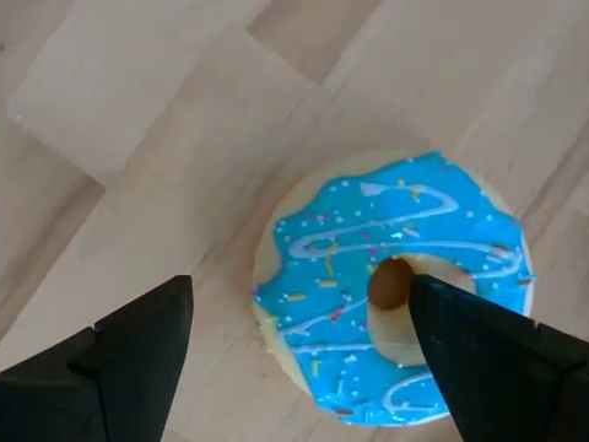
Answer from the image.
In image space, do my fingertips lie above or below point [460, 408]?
In the image, the fingertips are above point [460, 408].

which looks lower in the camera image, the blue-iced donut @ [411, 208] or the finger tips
The finger tips are lower in the camera image.

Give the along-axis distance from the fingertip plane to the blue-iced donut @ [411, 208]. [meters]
Estimated 0.006 meters.

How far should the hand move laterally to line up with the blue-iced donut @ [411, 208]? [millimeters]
27 millimeters right, more or less.

